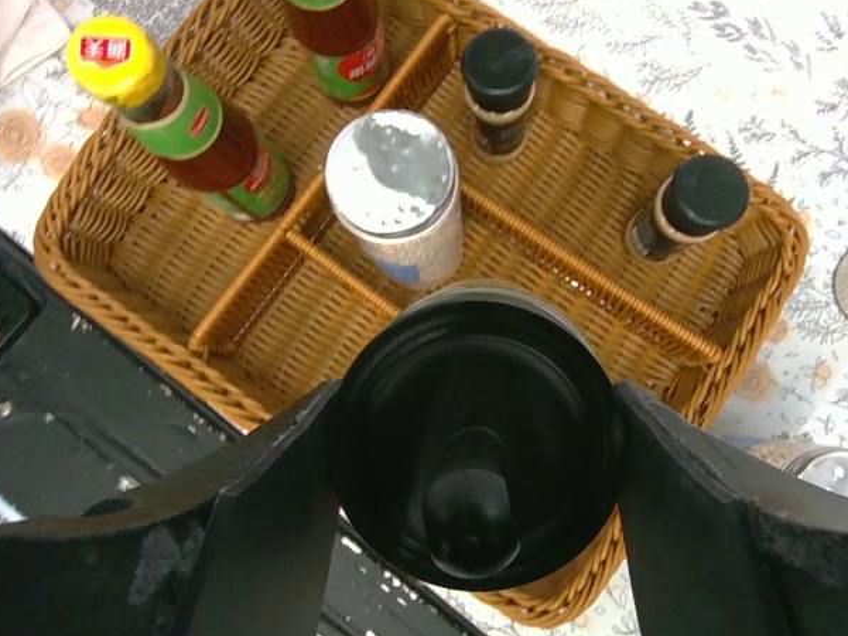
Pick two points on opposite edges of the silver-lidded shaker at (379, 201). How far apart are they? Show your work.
True size ≈ 5.6 cm
Edge pixels: (331, 206), (460, 195)
Size in the image = √((460 - 331)² + (206 - 195)²) = 129 px
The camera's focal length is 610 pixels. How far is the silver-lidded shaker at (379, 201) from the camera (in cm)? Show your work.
Distance = focal length · true size / size in the image = 610 · 5.6 / 129 = 26.5 cm
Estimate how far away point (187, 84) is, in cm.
26.5
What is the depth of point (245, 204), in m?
0.367
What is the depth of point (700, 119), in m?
0.441
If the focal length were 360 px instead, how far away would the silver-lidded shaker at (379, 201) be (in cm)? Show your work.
Distance = focal length · true size / size in the image = 360 · 5.6 / 129 = 15.6 cm
